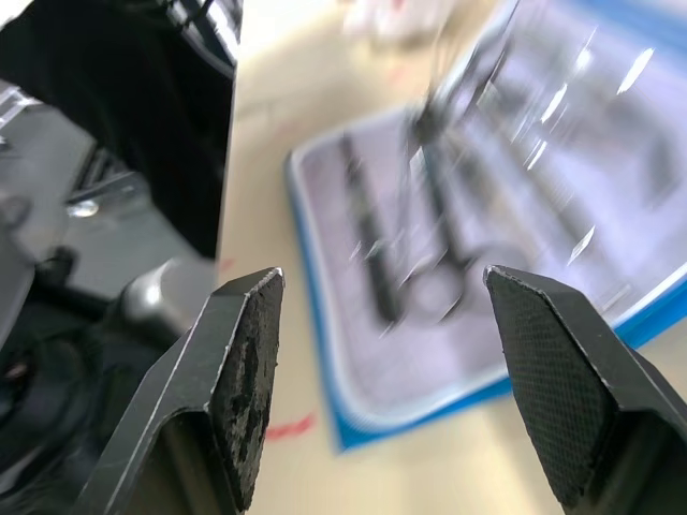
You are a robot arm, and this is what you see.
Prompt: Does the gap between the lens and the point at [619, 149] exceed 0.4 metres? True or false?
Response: false

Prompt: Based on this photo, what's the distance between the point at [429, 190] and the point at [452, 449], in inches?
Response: approx. 4.7 inches

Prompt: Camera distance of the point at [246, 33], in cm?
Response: approx. 42.6 centimetres

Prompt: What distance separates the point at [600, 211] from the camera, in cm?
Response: approx. 16.9 centimetres

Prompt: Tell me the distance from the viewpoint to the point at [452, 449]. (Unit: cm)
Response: approx. 13.9 centimetres

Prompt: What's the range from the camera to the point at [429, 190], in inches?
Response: approx. 8.2 inches

